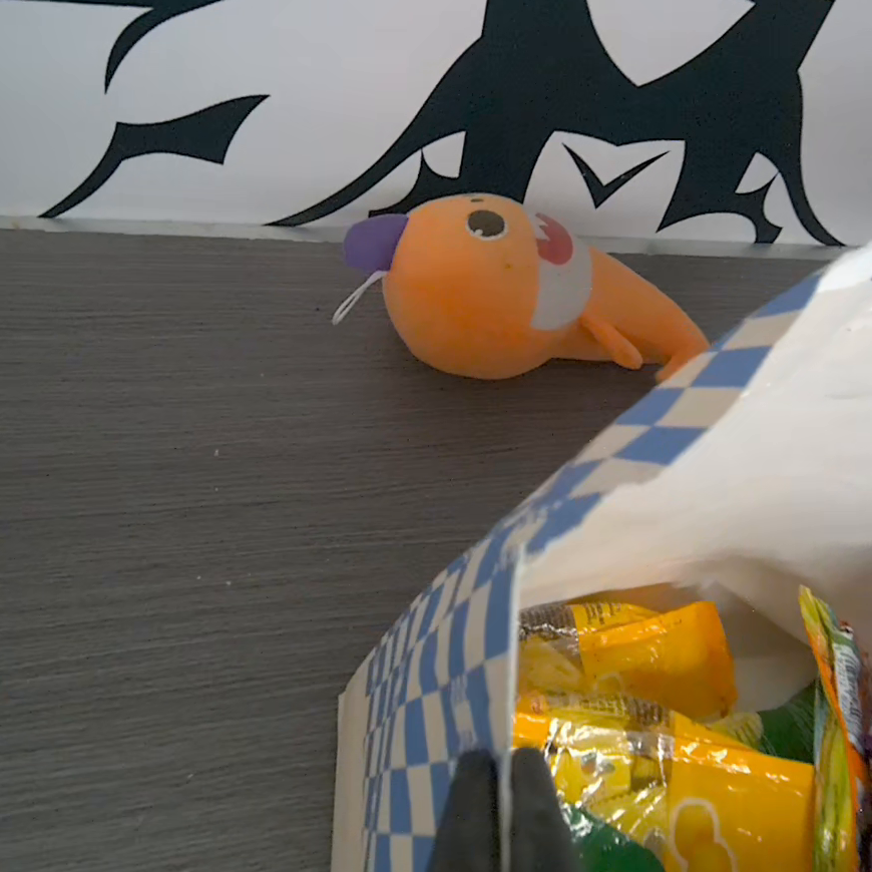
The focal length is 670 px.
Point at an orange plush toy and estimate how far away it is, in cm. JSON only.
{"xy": [501, 295], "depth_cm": 36.3}
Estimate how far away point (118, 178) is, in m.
0.453
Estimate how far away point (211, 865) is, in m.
0.286
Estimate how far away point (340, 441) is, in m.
0.402
